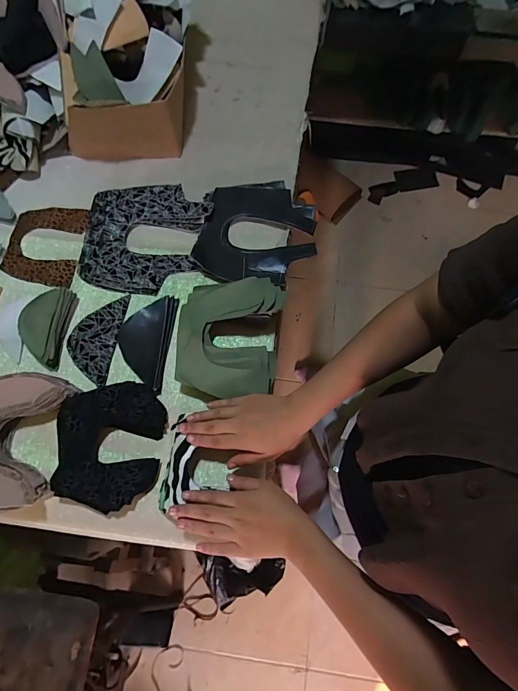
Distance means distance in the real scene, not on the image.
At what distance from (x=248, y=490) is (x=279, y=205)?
44.9 cm

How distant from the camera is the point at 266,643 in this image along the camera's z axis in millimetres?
1052

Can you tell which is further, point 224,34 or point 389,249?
point 389,249

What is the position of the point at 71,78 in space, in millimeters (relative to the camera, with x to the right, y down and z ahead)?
(-293, -418, 591)

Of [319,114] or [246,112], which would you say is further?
[319,114]

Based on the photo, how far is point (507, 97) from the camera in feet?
4.051

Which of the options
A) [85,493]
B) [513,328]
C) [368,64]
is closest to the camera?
[513,328]

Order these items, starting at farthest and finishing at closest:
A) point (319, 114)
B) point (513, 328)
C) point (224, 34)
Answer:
point (319, 114) > point (224, 34) > point (513, 328)

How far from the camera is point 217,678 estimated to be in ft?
3.364

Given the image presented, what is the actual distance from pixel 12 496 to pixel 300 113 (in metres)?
0.763

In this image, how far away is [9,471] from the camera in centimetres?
47.7

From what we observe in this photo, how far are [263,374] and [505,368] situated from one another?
328 millimetres

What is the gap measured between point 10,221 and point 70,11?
33.4 cm

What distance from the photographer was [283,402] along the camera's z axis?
481 mm

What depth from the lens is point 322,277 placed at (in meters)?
1.372

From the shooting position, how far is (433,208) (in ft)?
4.793

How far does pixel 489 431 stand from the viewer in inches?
8.87

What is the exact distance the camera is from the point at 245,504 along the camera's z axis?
17.57 inches

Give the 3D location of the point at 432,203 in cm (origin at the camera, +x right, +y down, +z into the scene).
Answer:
(67.0, -55.2, 146.5)

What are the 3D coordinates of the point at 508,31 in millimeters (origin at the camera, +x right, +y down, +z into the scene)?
(615, -774, 930)

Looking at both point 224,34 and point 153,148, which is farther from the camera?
point 224,34

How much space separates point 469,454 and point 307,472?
897mm

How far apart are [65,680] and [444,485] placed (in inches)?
19.58
